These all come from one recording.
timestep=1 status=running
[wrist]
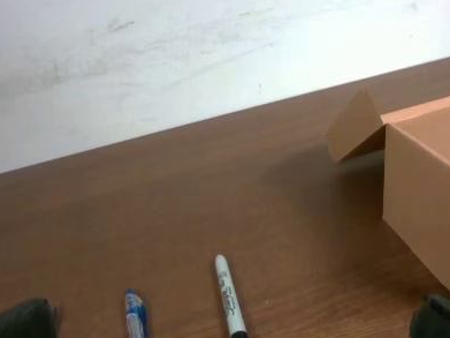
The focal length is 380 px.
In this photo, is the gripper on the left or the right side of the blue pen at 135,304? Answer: right
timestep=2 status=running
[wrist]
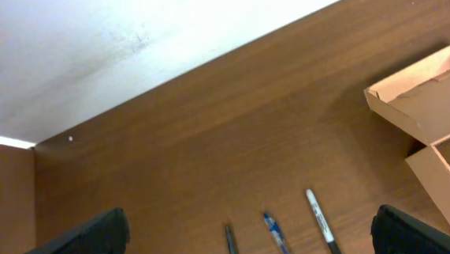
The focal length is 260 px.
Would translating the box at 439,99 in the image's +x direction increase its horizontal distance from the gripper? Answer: yep
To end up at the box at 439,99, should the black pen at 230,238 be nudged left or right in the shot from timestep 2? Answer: right
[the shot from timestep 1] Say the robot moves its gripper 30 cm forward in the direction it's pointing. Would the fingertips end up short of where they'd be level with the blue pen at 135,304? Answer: nope
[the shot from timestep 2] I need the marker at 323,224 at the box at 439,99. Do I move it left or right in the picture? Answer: right
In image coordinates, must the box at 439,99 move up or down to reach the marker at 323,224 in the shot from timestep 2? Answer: down
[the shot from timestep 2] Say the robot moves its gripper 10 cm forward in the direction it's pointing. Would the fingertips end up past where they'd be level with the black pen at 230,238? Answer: nope
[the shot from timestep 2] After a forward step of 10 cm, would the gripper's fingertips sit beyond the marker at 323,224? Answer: nope
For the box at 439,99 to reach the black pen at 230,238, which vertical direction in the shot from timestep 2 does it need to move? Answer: down
